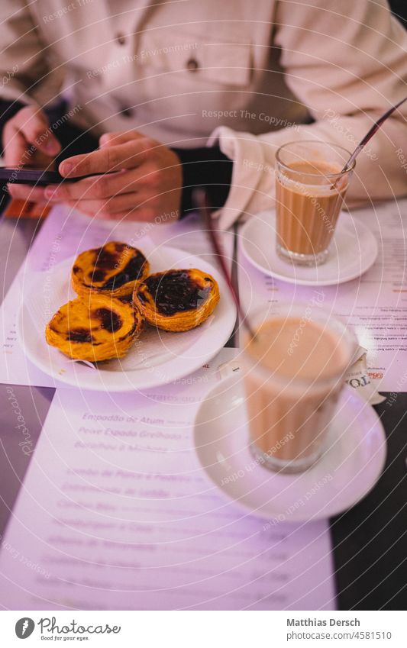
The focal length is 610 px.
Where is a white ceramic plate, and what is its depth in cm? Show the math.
Position in the image: (144, 353)
Endpoints: (19, 336), (231, 331)
Size in pixels = √((231 - 19)² + (336 - 331)²) = 212 px
Real size ≈ 17.0 cm
Distance from the camera = focal length × real size / size in pixels = 610 × 17.0 / 212 = 48.9 cm
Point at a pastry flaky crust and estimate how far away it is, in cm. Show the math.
Position in the image: (94, 327)
Endpoints: (45, 333), (142, 322)
Size in pixels = √((142 - 45)² + (333 - 322)²) = 98 px
Real size ≈ 7.7 cm
Distance from the camera = focal length × real size / size in pixels = 610 × 7.7 / 98 = 47.9 cm
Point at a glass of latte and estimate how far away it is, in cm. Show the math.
Position in the image: (293, 383)
Endpoints: (279, 470), (307, 304)
Size in pixels = √((307 - 279)² + (470 - 304)²) = 168 px
Real size ≈ 11.5 cm
Distance from the camera = focal length × real size / size in pixels = 610 × 11.5 / 168 = 41.8 cm
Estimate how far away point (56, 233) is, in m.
0.619
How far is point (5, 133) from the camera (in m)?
0.709
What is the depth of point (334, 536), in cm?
39.5
